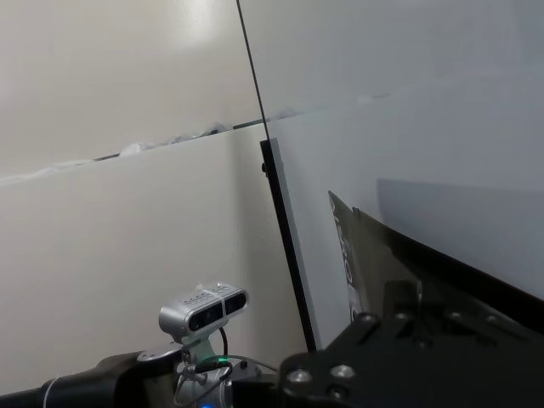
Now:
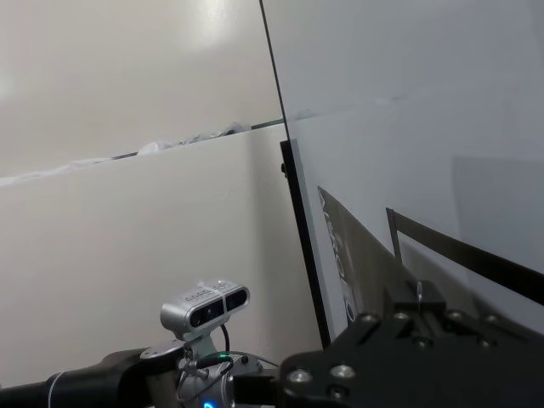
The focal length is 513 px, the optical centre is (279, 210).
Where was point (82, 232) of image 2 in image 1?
[63, 235]
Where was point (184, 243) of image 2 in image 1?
[167, 244]
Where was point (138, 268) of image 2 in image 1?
[121, 270]
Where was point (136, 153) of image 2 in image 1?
[118, 154]
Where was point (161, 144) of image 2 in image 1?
[143, 144]
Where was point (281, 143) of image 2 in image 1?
[261, 142]
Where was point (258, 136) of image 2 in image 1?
[240, 136]
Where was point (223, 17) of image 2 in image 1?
[204, 17]
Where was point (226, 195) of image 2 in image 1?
[209, 195]
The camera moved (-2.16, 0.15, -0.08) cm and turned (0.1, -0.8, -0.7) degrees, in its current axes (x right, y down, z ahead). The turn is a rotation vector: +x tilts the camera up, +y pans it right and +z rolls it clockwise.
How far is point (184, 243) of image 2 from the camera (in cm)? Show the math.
Match in image 1: (167, 244)
Lens distortion: small
Corrected for the turn = (167, 244) rotated by (-0.1, 0.8, 0.7) degrees = (174, 243)
Parallax in x = 174 − 184 = -10 px
Pixels from centre = 174 − 279 = -105 px
Depth = (focal length × move right − pixels from centre × move ahead) ÷ parallax = (513 × (-2.16) − (-105) × (-0.08)) ÷ (-10) = (-1108.08 − 8.4) ÷ (-10) = -1116.48 ÷ (-10) = 111.6 cm
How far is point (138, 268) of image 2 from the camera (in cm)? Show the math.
Match in image 1: (121, 270)
Lens distortion: small
Corrected for the turn = (121, 270) rotated by (-0.1, 0.8, 0.7) degrees = (128, 269)
Parallax in x = 128 − 138 = -10 px
Pixels from centre = 128 − 279 = -151 px
Depth = (focal length × move right − pixels from centre × move ahead) ÷ parallax = (513 × (-2.16) − (-151) × (-0.08)) ÷ (-10) = (-1108.08 − 12.08) ÷ (-10) = -1120.16 ÷ (-10) = 112.0 cm
